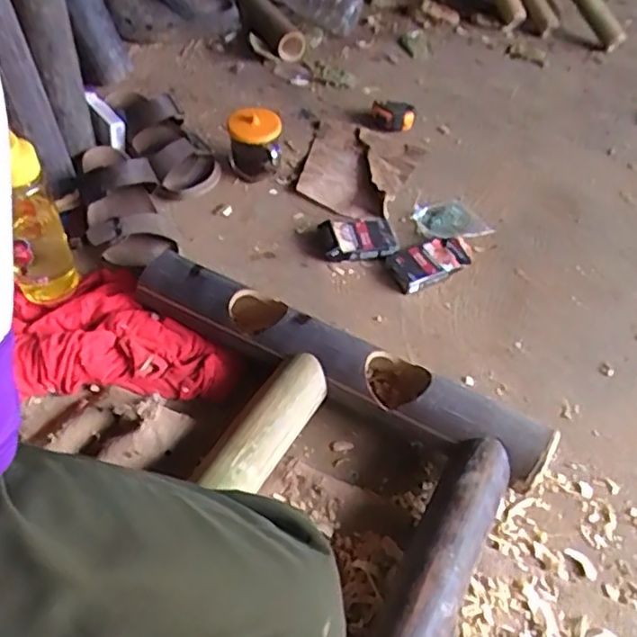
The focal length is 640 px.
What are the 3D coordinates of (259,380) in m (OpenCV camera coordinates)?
(-0.066, 0.069, 0.715)

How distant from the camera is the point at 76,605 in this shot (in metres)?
0.390

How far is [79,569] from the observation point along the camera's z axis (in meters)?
0.390

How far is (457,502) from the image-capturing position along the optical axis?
602 millimetres

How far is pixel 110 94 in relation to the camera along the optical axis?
1.041 meters

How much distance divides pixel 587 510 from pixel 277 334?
1.261 ft

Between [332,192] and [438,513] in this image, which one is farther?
[332,192]

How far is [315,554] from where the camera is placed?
476 millimetres

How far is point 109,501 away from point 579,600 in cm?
46.1

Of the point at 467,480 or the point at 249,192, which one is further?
the point at 249,192

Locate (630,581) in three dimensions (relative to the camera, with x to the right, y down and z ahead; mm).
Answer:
(312, 264, 640)

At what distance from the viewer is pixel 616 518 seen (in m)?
0.681

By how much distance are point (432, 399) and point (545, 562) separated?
0.198 metres

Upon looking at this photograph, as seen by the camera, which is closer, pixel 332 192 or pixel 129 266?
pixel 129 266

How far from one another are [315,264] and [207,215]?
175 mm

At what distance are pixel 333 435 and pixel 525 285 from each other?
0.370 metres

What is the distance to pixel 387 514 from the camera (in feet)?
2.136

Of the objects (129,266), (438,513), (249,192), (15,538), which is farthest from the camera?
(249,192)

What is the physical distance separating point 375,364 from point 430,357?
0.339 feet

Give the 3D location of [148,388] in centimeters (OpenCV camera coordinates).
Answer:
(-19.1, 7.9, 72.0)

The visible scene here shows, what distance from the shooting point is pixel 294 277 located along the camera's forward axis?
0.849 meters

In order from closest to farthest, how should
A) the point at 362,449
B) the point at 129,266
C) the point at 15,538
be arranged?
the point at 15,538 → the point at 362,449 → the point at 129,266

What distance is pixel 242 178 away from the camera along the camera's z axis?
95.5 cm
